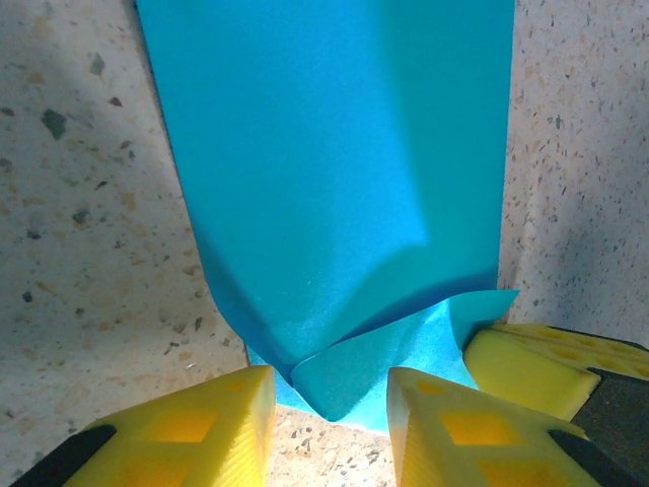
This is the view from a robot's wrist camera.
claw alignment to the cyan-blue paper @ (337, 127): 1 mm to the right, 55 mm up.
